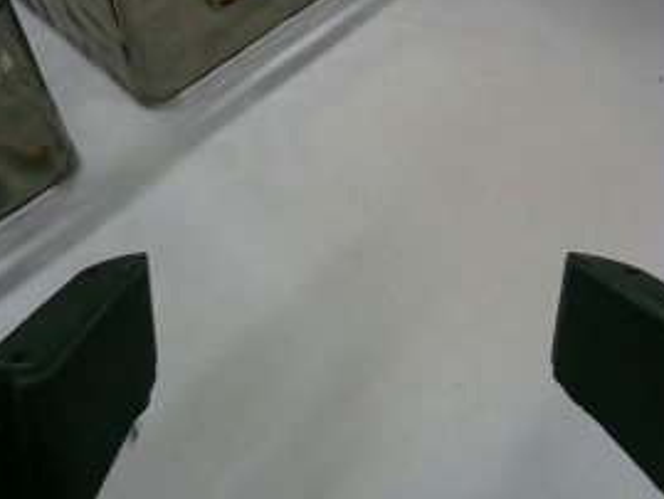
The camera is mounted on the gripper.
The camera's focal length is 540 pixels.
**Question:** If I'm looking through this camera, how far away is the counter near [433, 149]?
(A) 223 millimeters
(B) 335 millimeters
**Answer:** (A) 223 millimeters

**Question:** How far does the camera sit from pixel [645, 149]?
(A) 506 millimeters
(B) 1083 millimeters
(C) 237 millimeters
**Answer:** (C) 237 millimeters

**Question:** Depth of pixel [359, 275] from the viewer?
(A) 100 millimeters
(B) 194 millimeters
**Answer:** (B) 194 millimeters

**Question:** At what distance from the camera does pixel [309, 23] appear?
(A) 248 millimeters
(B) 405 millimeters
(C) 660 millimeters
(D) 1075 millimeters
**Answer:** (A) 248 millimeters

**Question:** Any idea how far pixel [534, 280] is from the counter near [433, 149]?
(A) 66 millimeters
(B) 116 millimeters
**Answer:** (A) 66 millimeters

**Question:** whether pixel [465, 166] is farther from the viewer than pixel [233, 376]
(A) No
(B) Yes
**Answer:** (B) Yes

